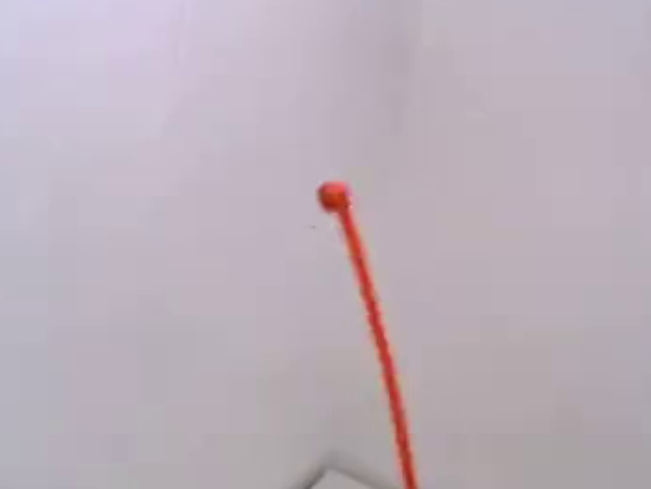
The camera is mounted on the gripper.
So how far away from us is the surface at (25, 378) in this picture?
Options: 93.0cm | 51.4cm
51.4cm
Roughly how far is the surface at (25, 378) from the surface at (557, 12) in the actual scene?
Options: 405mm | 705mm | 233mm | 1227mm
705mm
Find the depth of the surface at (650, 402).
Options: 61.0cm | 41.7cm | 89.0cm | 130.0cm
89.0cm
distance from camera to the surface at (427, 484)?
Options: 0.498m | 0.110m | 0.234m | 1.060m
1.060m
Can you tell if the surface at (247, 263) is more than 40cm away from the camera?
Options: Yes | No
Yes
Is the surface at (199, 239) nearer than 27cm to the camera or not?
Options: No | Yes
No
